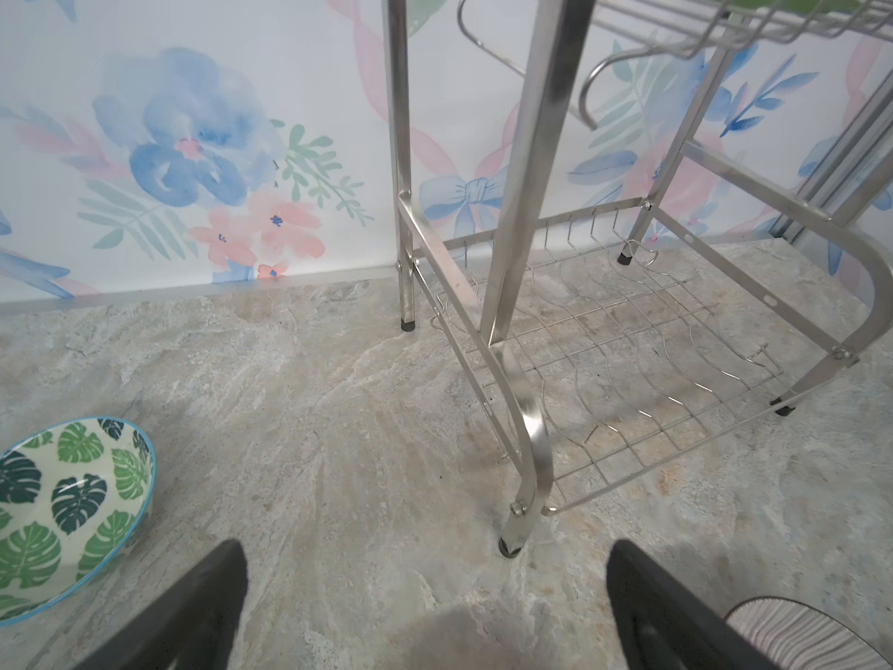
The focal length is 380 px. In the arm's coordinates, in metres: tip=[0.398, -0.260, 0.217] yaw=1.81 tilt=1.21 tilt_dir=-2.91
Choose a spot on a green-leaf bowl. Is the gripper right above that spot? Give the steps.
Green-leaf bowl: at (43, 517)
Going straight down, the gripper lands at: (417, 654)
Offset right in the image ≈ -0.274 m
Offset up in the image ≈ 0.073 m
Image right, in the arm's axes = (cos(yaw), sin(yaw)) = (cos(1.81), sin(1.81)) = (-0.237, 0.972)
Image up, in the arm's axes = (-sin(yaw), cos(yaw)) = (-0.972, -0.237)
Move = offset right × image right + offset up × image up = -0.274 × (-0.237, 0.972) + 0.073 × (-0.972, -0.237) = (-0.006, -0.284) m
Target = tip + move = (0.398, -0.260) + (-0.006, -0.284) = (0.392, -0.544) m
Length of the move = √((-0.006)² + (-0.284)²) = 0.284 m
Lined up (within 0.02 m)? 0.284 ≥ 0.02, so no
